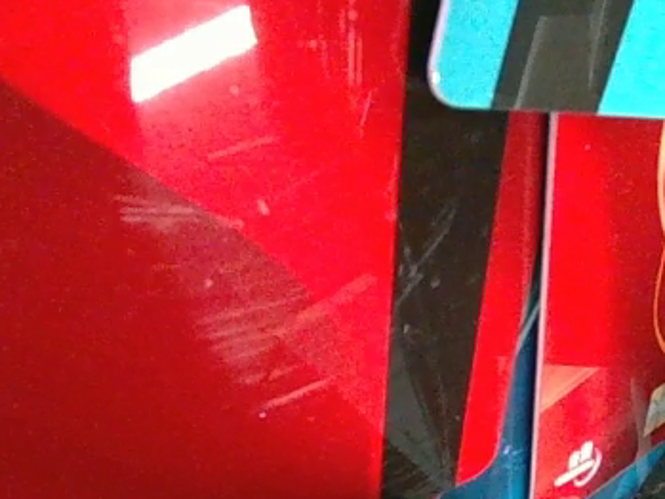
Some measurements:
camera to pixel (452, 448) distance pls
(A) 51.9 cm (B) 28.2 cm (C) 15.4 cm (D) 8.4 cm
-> (D) 8.4 cm
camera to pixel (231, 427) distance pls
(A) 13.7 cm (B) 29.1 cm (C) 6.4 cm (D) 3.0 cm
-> (C) 6.4 cm
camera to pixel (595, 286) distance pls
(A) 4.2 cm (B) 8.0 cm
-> (B) 8.0 cm
